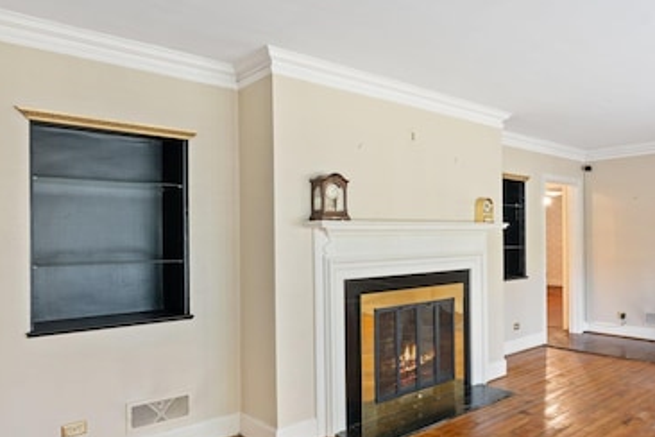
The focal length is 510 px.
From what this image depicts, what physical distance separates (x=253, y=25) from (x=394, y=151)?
147 cm

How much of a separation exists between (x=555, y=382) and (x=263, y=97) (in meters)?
3.59

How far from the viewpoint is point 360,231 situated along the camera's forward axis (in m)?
3.78

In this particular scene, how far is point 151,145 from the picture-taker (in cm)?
381

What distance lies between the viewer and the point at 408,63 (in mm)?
3570

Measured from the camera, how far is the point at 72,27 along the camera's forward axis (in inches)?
129

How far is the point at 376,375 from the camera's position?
3851 millimetres

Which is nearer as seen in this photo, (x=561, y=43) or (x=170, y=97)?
(x=561, y=43)

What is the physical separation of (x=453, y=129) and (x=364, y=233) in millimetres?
1419

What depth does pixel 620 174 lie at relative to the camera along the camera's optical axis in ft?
20.8

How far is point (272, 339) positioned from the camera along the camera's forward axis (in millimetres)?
3467

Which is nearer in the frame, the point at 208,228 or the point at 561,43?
the point at 561,43

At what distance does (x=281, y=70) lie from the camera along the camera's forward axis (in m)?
3.53

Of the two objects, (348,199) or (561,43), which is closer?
(561,43)

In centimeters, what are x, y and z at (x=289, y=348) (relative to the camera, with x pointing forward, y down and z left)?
(349, 87, 23)

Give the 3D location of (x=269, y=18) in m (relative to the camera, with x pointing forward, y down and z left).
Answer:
(2.99, -1.10, 0.29)

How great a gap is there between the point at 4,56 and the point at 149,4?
900 mm

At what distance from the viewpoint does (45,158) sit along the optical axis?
349 centimetres

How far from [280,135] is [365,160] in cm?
72

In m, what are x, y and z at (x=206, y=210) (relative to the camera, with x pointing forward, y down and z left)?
(3.73, -0.05, 0.78)

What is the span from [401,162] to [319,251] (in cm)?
107
